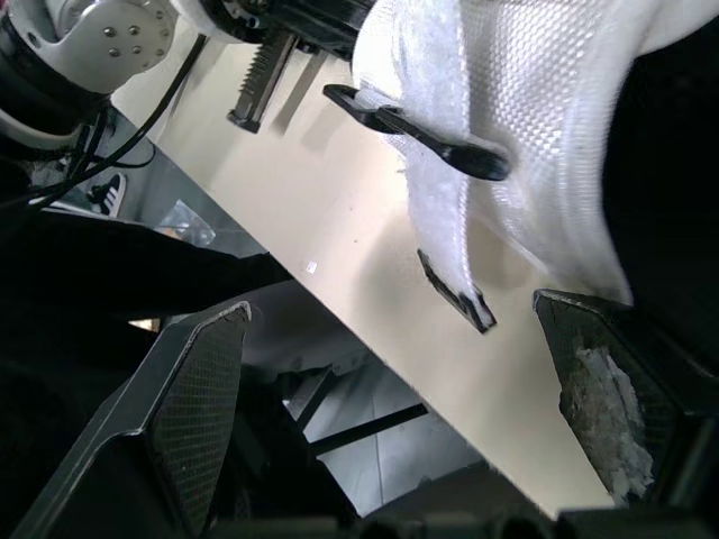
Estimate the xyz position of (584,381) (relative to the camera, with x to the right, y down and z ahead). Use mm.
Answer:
(40, 20, 79)

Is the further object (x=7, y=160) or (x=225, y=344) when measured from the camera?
(x=7, y=160)

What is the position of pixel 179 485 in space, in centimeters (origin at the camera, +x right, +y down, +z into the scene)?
(-2.8, 3.2, 6.6)

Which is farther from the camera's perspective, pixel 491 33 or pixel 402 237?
pixel 402 237

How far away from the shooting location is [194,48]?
295 millimetres

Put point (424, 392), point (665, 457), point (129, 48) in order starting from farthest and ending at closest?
1. point (129, 48)
2. point (424, 392)
3. point (665, 457)

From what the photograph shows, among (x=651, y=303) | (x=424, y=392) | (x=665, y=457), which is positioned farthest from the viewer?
(x=424, y=392)

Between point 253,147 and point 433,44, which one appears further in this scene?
point 253,147

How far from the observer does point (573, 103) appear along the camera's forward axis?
0.219ft

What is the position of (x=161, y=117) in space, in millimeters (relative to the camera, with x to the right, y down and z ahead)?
(-145, -112, 315)

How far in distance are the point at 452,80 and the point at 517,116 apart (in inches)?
0.51

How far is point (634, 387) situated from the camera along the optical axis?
66 millimetres

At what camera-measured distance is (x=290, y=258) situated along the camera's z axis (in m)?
0.210

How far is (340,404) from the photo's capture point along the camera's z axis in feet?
3.106

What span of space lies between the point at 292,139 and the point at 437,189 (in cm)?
15.5

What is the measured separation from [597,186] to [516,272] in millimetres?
75

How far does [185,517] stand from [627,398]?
70mm

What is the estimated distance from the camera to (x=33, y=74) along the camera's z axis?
0.215m

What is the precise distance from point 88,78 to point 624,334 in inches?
10.45

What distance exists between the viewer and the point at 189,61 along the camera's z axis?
11.68 inches

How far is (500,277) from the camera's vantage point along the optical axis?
148mm

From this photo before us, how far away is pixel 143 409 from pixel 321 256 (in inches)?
5.57

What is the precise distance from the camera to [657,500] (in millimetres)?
62
